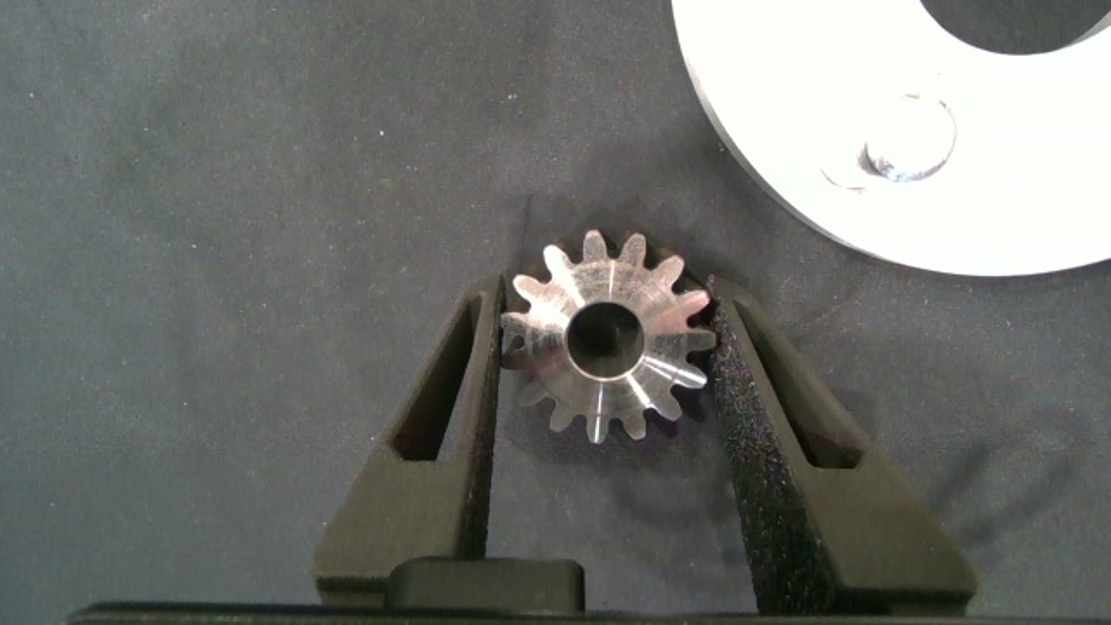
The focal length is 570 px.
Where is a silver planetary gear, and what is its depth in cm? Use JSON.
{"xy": [606, 355], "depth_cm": 11.7}
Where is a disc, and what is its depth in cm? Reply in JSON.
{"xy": [1026, 191], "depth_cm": 11.6}
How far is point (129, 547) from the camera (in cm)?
15.3
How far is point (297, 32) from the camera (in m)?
0.124
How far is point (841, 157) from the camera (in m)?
0.117
